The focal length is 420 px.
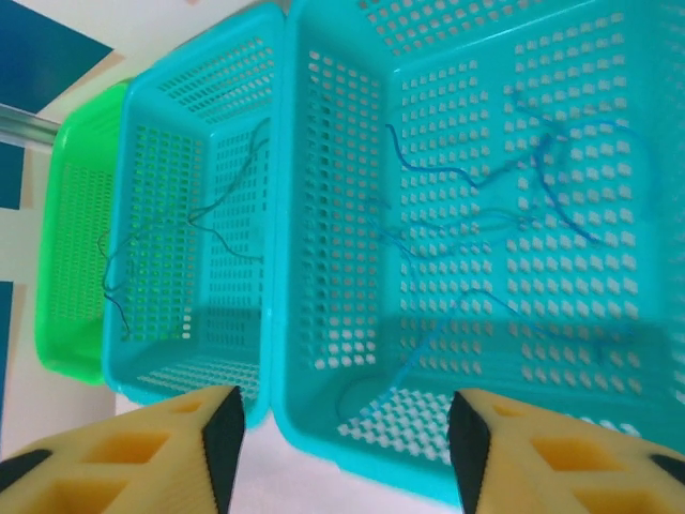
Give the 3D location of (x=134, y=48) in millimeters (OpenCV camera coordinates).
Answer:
(-236, -238, 477)

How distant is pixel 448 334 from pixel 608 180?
15.4 centimetres

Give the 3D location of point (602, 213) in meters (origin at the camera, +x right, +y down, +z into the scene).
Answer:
(0.172, -0.029, 0.274)

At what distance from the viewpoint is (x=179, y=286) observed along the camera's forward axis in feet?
1.666

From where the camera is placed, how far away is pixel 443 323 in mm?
333

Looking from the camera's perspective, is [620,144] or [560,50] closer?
[620,144]

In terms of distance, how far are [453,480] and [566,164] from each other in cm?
21.8

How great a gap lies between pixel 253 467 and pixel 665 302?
40.5 centimetres

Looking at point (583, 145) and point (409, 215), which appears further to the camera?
point (409, 215)

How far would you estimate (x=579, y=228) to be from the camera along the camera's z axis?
28.1 cm

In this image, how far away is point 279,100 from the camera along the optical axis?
326 mm

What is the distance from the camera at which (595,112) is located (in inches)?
11.08

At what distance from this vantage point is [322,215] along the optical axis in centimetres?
33.3

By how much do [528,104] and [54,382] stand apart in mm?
728

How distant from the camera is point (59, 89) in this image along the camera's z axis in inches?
21.98

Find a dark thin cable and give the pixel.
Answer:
[212,207]

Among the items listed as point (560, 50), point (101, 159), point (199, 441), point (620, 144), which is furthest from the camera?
point (101, 159)

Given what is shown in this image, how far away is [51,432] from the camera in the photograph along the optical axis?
62.6 centimetres
